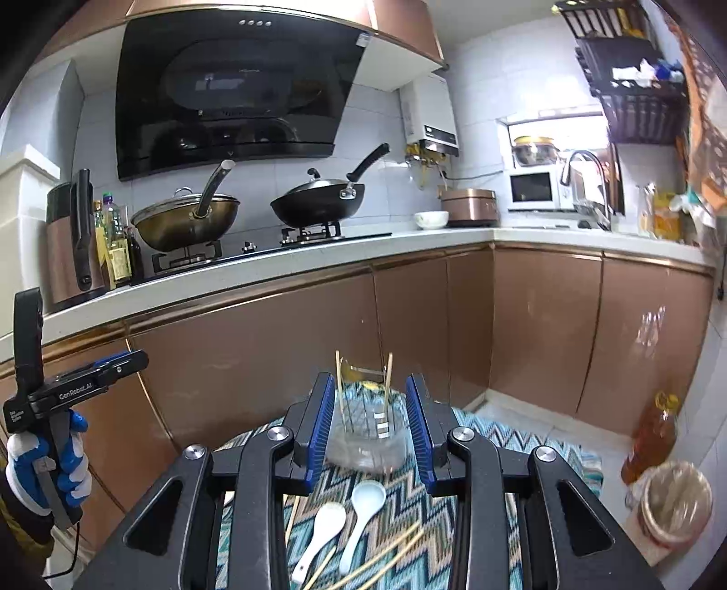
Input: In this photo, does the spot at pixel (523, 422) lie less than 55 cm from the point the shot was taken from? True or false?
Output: false
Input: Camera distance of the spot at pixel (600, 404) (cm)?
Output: approx. 74.4 cm
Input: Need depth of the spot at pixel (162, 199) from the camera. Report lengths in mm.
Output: approx. 769 mm
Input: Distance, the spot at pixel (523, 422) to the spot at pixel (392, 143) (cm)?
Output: approx. 154.4 cm
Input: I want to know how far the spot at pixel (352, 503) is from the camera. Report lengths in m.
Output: approx. 0.332 m
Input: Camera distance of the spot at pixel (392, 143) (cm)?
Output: approx. 133.9 cm
